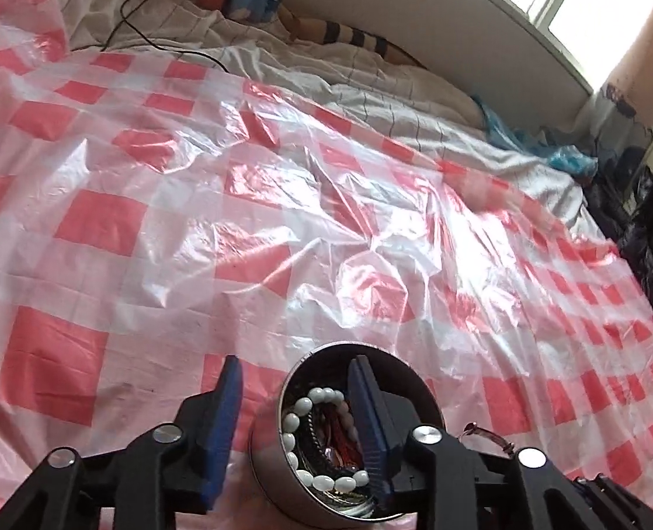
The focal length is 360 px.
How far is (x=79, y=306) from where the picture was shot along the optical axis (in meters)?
0.165

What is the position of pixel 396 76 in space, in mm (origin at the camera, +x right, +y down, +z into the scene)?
(175, -449, 768)

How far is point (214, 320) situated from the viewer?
8.10 inches

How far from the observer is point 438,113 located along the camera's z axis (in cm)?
79.2

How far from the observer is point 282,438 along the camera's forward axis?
141mm

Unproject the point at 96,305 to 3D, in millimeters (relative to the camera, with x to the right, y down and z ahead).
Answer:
(-128, 22, 171)

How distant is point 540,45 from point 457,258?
41.14 inches

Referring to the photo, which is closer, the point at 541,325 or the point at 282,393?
the point at 282,393

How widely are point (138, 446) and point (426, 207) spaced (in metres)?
0.436

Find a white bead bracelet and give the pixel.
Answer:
[303, 405]

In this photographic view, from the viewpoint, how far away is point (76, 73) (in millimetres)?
330

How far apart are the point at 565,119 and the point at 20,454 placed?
5.231 ft

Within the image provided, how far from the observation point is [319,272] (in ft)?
0.934

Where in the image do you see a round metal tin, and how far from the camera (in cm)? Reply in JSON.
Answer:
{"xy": [280, 483], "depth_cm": 14.3}

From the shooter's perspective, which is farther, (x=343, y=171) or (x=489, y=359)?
(x=343, y=171)

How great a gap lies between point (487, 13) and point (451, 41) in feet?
0.557

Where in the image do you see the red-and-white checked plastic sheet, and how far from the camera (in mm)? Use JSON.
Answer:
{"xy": [61, 351], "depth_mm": 144}

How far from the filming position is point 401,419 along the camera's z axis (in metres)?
0.093

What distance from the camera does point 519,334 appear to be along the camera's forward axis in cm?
33.2
